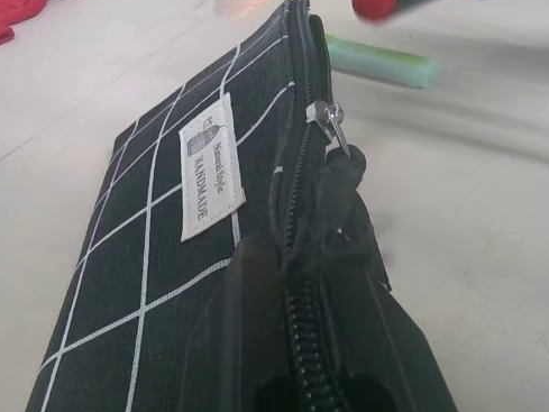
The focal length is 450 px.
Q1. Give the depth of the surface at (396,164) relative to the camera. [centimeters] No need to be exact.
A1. 23 cm.

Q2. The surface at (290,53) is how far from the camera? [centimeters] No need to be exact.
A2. 14 cm.

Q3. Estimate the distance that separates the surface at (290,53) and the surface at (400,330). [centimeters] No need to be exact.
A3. 11 cm.

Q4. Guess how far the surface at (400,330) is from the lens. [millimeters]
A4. 65 mm.

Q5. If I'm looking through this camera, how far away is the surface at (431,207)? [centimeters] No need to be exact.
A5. 20 cm.

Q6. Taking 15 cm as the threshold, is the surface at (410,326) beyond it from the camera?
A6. No.

